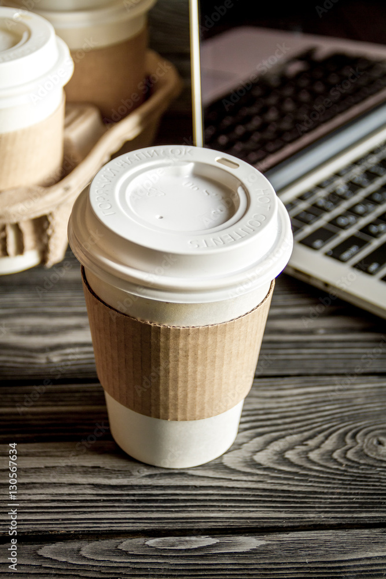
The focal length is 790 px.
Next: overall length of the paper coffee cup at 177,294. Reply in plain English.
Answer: Taking its longest dimension, the paper coffee cup at 177,294 measures about 118mm.
